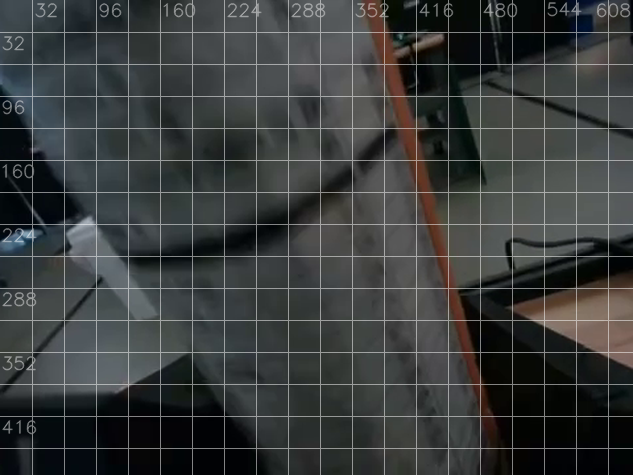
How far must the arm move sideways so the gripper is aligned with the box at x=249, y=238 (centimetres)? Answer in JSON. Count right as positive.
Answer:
{"right_cm": -2.0}
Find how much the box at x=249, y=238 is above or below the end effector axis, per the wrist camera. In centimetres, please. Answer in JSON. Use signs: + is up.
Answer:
{"up_cm": 4.0}
